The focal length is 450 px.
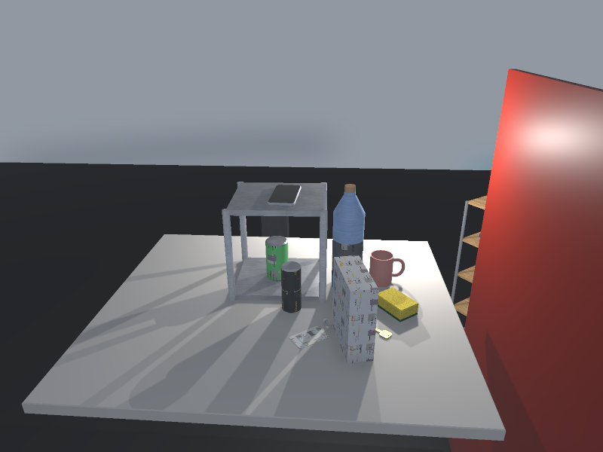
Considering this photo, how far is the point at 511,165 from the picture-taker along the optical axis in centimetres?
134.2

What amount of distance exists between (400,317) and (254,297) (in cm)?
40.4

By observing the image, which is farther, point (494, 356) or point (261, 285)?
point (494, 356)

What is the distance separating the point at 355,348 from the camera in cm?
101.9

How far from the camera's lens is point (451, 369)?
101.5 centimetres

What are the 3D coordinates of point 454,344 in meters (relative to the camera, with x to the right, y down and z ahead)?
(0.370, 0.287, 1.094)

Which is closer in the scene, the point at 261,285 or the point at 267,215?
the point at 267,215

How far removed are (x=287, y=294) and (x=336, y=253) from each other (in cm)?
19.1

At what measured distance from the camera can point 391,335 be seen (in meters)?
1.125

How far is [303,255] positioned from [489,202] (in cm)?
65.1

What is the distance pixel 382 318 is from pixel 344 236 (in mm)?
239

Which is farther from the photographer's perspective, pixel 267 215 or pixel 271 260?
pixel 271 260

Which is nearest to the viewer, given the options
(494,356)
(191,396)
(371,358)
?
(191,396)

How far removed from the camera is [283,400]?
0.933m

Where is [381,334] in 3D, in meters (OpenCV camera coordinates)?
(0.197, 0.270, 1.125)

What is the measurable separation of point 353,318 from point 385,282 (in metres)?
0.375

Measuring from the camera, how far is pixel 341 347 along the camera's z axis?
108.6 centimetres

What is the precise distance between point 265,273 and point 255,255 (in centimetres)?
15.9

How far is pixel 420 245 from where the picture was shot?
1.588 m

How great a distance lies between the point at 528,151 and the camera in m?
1.229

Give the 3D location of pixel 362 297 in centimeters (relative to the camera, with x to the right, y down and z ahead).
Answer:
(12.9, 15.2, 96.6)

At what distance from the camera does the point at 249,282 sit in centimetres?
133.8

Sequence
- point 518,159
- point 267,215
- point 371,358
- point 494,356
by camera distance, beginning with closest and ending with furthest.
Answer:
point 371,358 → point 267,215 → point 518,159 → point 494,356
